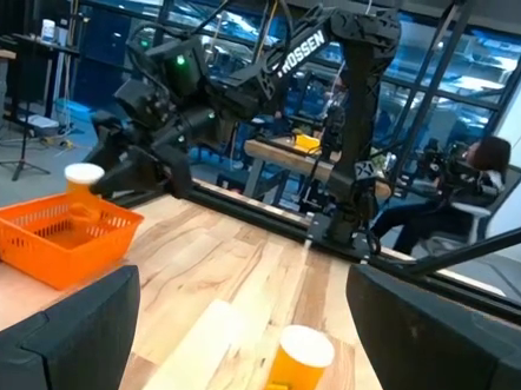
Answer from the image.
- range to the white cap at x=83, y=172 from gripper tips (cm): 39.4
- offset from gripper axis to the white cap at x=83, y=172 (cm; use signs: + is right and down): -16.8, 5.2
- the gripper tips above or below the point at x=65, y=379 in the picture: above
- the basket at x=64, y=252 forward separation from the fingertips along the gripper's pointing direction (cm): 24.2
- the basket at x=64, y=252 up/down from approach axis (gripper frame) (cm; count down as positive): 10.6
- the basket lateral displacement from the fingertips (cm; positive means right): -15.7
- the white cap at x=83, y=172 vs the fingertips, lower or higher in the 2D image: higher
